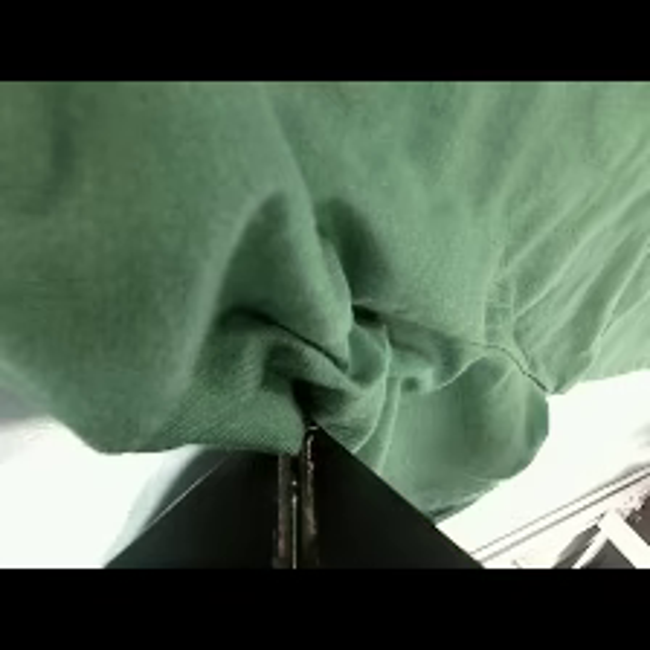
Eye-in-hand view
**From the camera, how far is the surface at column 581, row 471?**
Approximately 416 mm.

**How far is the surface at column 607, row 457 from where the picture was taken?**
Approximately 437 mm.

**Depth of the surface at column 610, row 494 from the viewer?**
Approximately 509 mm.

